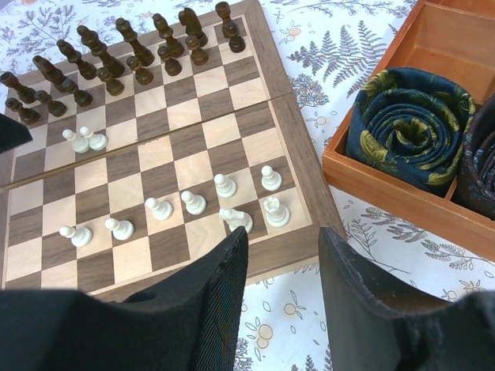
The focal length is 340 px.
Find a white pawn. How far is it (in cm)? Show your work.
Pixel: (122, 229)
Opposite edges: (106, 227), (132, 232)
Apparent size = sqrt((132 - 106)^2 + (232 - 227)^2) = 26 px
Physical size ≈ 2.0 cm
Distance = focal length * physical size / apparent size = 340 * 2.0 / 26 = 26.2 cm
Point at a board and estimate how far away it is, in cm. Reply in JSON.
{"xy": [251, 136], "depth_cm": 29.1}
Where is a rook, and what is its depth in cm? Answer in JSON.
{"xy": [9, 79], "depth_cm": 32.7}
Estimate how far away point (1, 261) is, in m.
0.280
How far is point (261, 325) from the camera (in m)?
0.252
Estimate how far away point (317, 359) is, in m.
0.238
